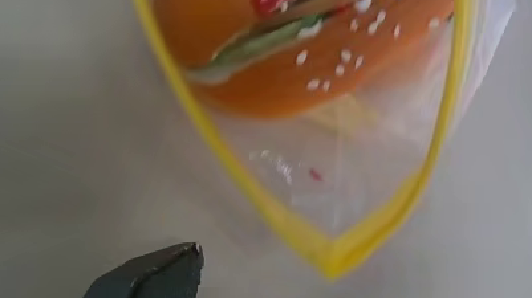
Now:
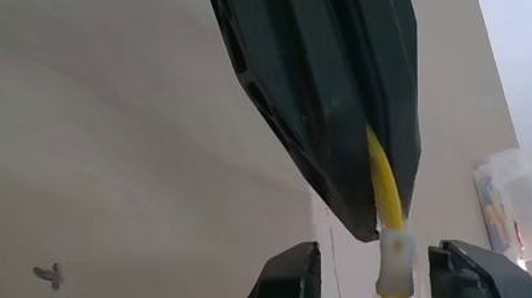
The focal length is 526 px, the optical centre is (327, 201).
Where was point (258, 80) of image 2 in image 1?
moved
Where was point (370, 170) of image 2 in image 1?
moved
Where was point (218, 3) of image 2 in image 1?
moved
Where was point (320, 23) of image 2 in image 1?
out of view
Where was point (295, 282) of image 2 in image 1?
on the gripper
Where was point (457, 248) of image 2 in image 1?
on the gripper
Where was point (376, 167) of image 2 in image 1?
moved
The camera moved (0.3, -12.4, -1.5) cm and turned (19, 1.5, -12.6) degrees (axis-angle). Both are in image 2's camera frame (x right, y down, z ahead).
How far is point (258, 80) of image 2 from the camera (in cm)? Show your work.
Match in image 1: it moved, so can't triangulate
Depth ≈ 8.5 cm
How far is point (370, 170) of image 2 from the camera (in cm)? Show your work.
Match in image 1: it moved, so can't triangulate
Depth ≈ 9.6 cm
